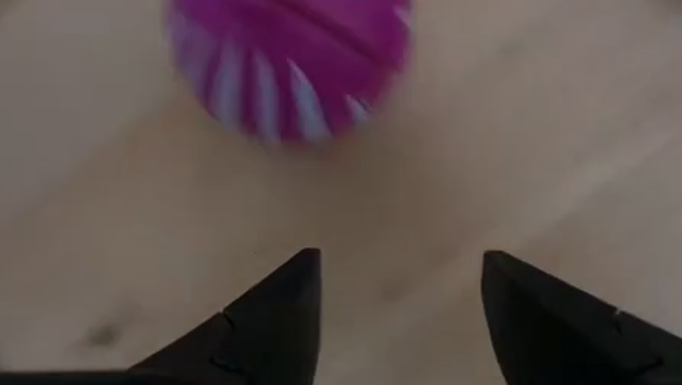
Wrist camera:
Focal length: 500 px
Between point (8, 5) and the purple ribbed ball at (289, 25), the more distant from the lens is point (8, 5).
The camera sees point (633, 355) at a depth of 0.061 metres.
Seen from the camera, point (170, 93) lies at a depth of 0.157 metres.
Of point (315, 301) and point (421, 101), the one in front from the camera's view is point (315, 301).
